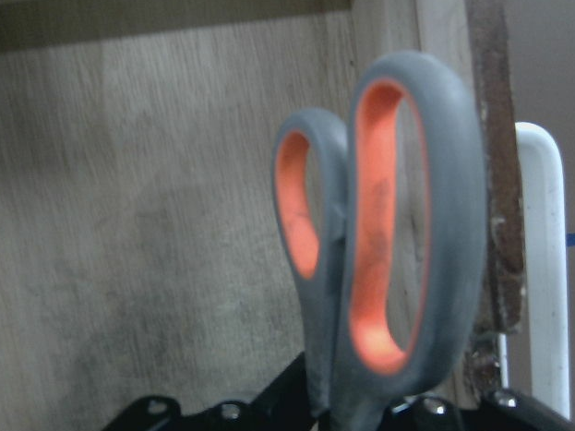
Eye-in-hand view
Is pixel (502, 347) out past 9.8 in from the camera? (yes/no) no
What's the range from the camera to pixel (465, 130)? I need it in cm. I'd say 6.1 cm.
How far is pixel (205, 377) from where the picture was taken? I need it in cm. About 18.4 cm.
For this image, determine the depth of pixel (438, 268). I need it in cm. It's 6.3 cm away.
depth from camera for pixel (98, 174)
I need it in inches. Its depth is about 6.6 in.
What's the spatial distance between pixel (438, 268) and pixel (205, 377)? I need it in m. I get 0.147 m.
